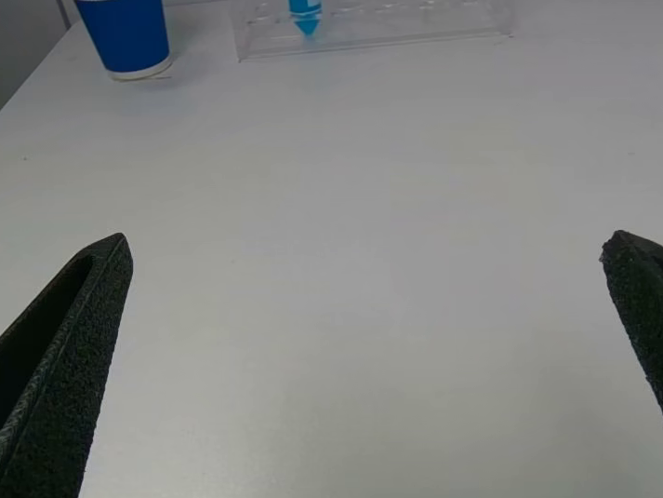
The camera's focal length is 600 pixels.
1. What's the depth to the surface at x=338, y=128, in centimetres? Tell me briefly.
The surface at x=338, y=128 has a depth from the camera of 43.4 cm.
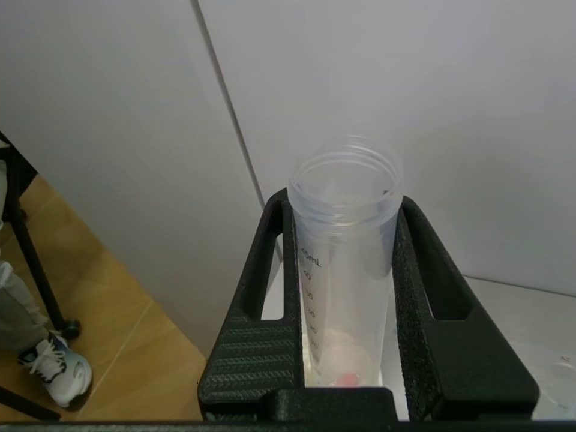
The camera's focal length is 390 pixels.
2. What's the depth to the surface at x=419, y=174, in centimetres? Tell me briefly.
The surface at x=419, y=174 has a depth from the camera of 32.6 cm.
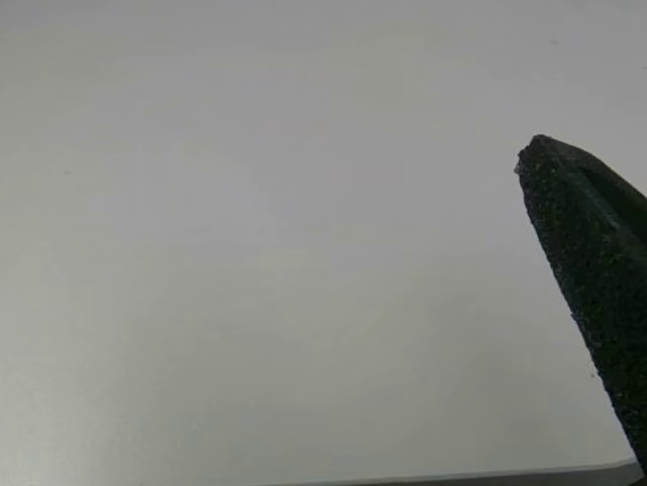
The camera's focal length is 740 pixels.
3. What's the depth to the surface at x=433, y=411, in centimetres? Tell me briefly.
The surface at x=433, y=411 has a depth from the camera of 24.4 cm.
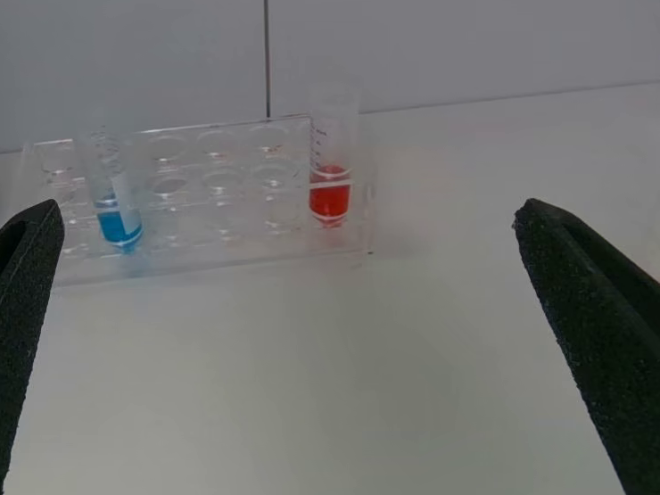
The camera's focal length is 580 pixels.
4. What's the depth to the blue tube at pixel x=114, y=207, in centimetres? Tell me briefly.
The blue tube at pixel x=114, y=207 has a depth from the camera of 37.3 cm.
